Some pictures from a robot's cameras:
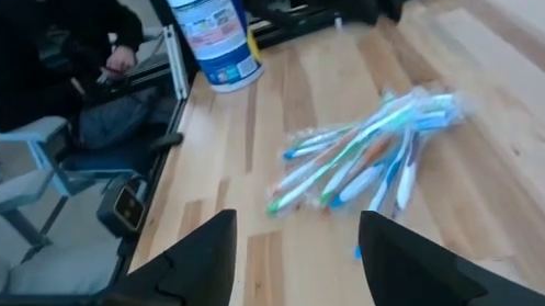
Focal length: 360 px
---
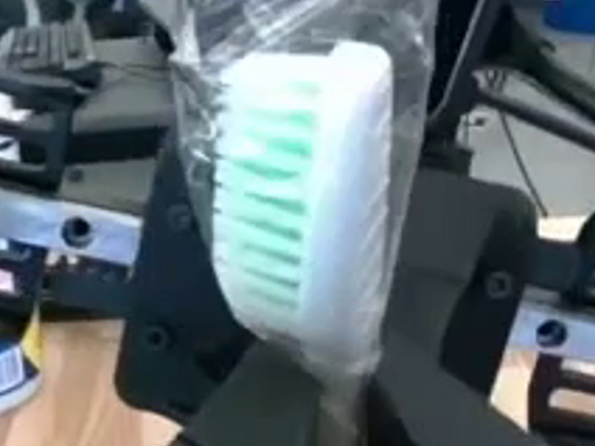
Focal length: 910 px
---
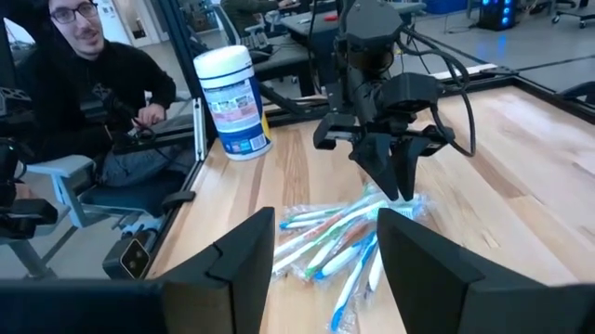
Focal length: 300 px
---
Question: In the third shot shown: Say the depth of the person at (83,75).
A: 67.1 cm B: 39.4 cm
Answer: A

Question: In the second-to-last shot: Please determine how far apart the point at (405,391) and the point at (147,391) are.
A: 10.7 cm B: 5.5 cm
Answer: A

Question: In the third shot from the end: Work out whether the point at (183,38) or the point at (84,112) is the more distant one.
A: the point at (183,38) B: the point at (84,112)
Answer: B

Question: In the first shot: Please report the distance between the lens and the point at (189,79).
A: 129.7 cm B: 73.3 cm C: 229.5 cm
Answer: B

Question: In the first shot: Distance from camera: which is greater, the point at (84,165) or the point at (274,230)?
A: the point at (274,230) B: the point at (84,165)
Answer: B

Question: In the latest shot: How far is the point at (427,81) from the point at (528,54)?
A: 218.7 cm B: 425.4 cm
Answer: B

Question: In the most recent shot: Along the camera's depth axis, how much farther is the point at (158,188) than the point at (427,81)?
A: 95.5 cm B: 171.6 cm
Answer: A

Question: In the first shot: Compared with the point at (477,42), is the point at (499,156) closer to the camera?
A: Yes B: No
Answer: A

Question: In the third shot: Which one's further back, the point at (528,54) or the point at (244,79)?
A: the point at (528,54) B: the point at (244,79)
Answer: A

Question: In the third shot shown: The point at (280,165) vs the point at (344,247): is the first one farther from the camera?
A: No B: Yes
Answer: B

